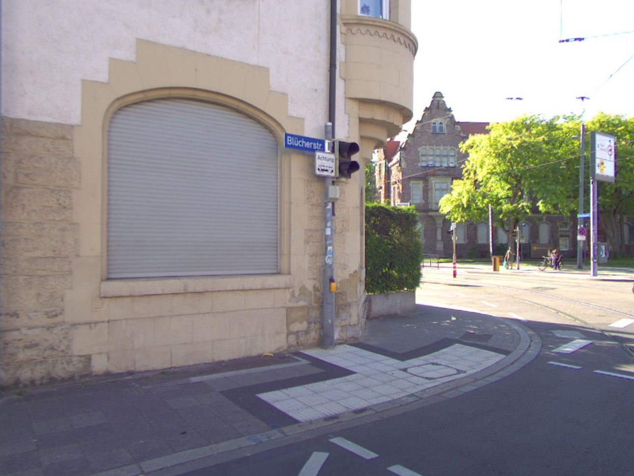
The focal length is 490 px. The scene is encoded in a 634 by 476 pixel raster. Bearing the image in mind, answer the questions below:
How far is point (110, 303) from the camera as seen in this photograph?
18.8ft

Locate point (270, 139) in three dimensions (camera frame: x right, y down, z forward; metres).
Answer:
(-0.69, -1.41, 7.26)

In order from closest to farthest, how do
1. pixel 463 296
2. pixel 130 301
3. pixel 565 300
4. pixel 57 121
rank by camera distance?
pixel 57 121
pixel 130 301
pixel 565 300
pixel 463 296

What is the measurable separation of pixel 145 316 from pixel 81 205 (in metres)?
1.49

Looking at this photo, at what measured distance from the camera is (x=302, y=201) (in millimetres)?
7386

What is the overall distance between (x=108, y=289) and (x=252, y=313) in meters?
2.00

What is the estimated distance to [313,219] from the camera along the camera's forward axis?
748 centimetres

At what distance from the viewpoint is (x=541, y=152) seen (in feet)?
128

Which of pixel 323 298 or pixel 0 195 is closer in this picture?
pixel 0 195

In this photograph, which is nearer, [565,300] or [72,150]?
[72,150]

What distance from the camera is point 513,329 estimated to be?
30.5 ft

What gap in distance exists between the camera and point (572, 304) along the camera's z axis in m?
13.5

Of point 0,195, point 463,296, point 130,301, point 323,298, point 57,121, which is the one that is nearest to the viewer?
point 0,195

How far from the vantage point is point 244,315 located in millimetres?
6757

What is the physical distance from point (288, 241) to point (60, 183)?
10.5ft

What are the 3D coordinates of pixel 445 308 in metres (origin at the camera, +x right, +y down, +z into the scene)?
(3.14, 1.66, 12.18)

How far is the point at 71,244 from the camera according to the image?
5.47m

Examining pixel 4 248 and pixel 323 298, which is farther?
pixel 323 298

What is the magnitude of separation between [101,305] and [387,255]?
646cm

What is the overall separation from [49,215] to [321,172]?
12.0ft

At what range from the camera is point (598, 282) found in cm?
2172

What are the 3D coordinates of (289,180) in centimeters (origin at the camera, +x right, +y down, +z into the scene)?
(-41, -82, 731)

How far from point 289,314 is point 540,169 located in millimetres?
39107
